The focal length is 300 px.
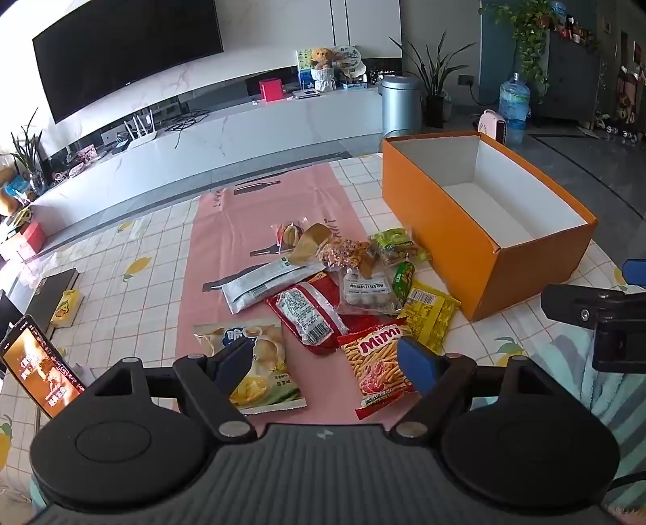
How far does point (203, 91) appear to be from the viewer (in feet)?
5.159

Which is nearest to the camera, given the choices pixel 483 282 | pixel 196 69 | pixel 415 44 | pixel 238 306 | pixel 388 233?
pixel 483 282

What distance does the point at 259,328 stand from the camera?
0.335 metres

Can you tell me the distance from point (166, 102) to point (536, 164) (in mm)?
2360

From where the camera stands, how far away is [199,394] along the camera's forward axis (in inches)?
2.84

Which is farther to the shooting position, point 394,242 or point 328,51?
point 328,51

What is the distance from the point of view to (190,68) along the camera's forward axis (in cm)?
140.0

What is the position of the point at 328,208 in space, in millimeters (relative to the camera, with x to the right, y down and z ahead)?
(7, -110, 523)

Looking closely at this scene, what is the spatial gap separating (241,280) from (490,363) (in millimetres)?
336

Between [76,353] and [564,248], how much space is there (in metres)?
0.711

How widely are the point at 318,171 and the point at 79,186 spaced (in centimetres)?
175.9

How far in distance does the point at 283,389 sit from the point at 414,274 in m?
0.231

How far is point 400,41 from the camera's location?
1593 mm

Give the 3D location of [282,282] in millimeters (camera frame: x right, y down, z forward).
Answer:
(-55, 16, 390)

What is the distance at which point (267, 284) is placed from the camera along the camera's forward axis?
1.284ft

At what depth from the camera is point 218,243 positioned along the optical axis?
0.487 m

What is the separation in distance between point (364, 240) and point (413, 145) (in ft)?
0.628

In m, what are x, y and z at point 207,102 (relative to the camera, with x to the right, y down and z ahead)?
(-0.761, -1.092, 1.634)

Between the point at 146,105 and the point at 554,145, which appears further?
the point at 554,145

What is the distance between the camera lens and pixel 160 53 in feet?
3.928

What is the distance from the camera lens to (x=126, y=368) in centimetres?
7.8

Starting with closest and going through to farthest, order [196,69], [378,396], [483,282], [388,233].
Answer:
[378,396] < [483,282] < [388,233] < [196,69]

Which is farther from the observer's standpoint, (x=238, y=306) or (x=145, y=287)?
(x=145, y=287)
